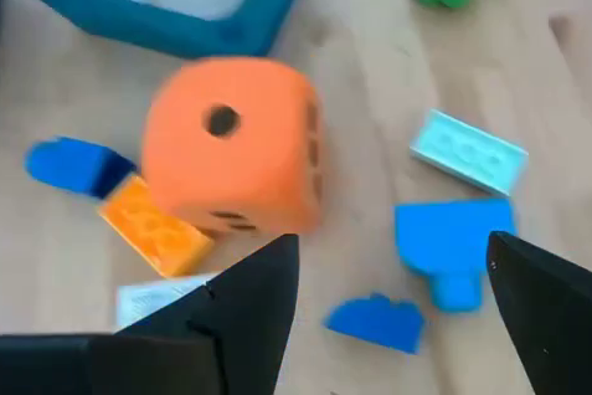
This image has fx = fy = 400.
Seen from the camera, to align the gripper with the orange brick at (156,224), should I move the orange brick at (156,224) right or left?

Right

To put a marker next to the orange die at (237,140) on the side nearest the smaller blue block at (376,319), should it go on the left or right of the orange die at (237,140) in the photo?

Right

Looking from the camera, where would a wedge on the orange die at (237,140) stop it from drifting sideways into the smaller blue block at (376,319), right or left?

Right

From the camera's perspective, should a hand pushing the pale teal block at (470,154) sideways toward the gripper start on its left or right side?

Right

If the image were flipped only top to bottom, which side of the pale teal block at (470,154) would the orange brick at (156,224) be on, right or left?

Left

